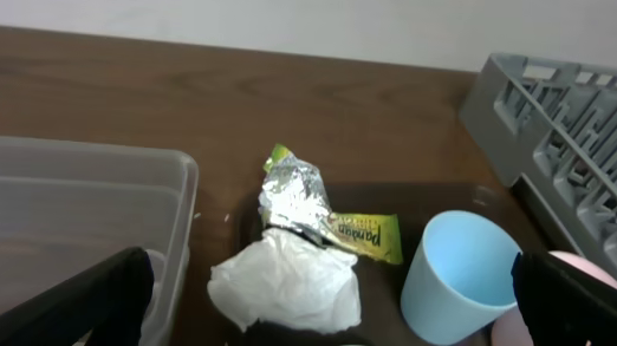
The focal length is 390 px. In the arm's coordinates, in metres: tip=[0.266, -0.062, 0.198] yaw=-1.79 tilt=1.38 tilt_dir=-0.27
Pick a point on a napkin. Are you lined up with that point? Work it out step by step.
Napkin: pixel (287, 280)
Where the gripper would land if lowered straight down: below the picture
Gap right in the picture ≈ 0.006 m
Gap up in the picture ≈ 0.107 m
Picture right, in the arm's axes = (cos(yaw), sin(yaw)) = (cos(-1.79), sin(-1.79)) = (-0.217, -0.976)
Picture up, in the arm's axes = (-sin(yaw), cos(yaw)) = (0.976, -0.217)
Move = gap right × picture right + gap up × picture up = 0.006 × (-0.217, -0.976) + 0.107 × (0.976, -0.217) = (0.103, -0.029) m
Goal = tip + move = (0.266, -0.062) + (0.103, -0.029) = (0.369, -0.091) m
Distance to move = √(0.103² + (-0.029)²) = 0.107 m
Lined up (within 0.02 m)? 0.107 ≥ 0.02, so no
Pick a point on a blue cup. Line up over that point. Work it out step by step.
Blue cup: pixel (458, 268)
Where the gripper would land if lowered straight down: below the picture
Gap right in the picture ≈ 0.140 m
Gap up in the picture ≈ 0.124 m
Picture right, in the arm's axes = (cos(yaw), sin(yaw)) = (cos(-1.79), sin(-1.79)) = (-0.217, -0.976)
Picture up, in the arm's axes = (-sin(yaw), cos(yaw)) = (0.976, -0.217)
Move = gap right × picture right + gap up × picture up = 0.140 × (-0.217, -0.976) + 0.124 × (0.976, -0.217) = (0.091, -0.164) m
Goal = tip + move = (0.266, -0.062) + (0.091, -0.164) = (0.357, -0.226) m
Distance to move = √(0.091² + (-0.164)²) = 0.188 m
Already lined up (within 0.02 m)? 0.188 ≥ 0.02, so no
